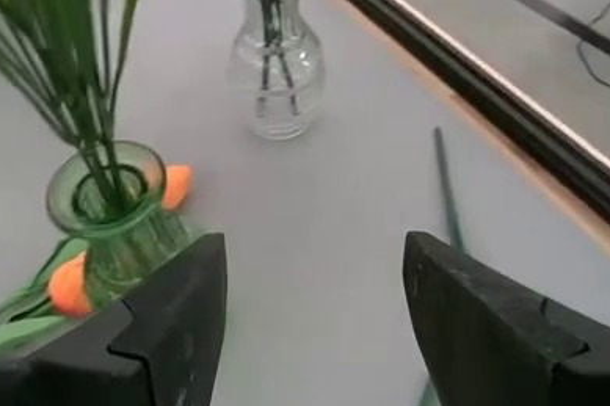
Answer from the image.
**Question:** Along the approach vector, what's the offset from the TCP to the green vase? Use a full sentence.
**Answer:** In the gripper's forward direction, the gap from the tips to the green vase measures 3.9 in.

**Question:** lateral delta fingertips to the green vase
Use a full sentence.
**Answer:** The left/right gap between the gripper fingers and the green vase measures 2.8 in to the left.

